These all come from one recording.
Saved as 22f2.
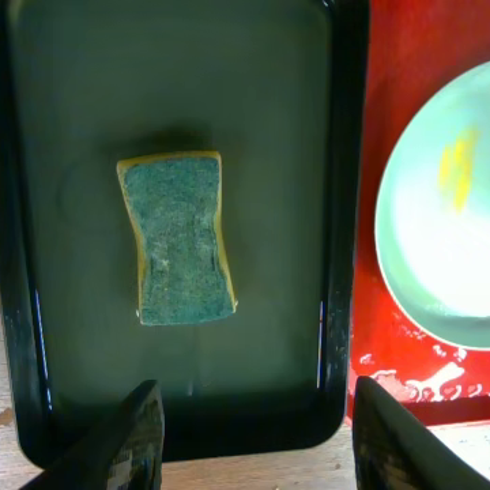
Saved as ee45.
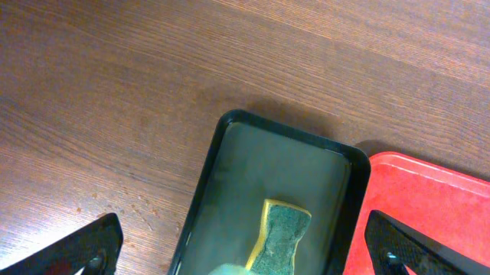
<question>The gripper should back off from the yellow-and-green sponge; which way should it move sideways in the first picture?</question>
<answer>right</answer>
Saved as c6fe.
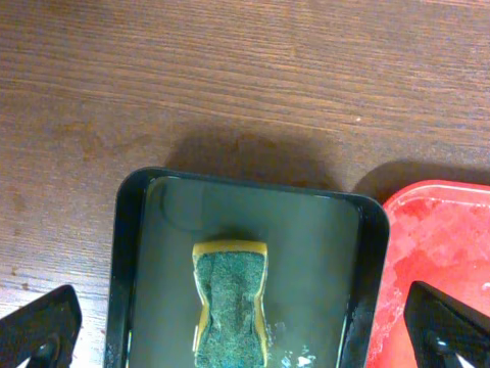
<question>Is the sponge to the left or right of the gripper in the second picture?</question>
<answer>right</answer>
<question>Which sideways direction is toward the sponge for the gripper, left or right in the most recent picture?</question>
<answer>left</answer>
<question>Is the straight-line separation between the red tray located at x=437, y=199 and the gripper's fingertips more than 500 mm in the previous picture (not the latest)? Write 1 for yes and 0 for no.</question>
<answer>0</answer>
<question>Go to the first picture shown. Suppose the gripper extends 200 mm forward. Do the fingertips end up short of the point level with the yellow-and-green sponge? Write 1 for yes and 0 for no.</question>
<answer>0</answer>
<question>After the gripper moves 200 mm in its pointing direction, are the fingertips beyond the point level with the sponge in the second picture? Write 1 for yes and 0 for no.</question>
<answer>1</answer>
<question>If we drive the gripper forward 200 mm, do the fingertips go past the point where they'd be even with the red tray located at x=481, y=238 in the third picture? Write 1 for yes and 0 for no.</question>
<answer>1</answer>
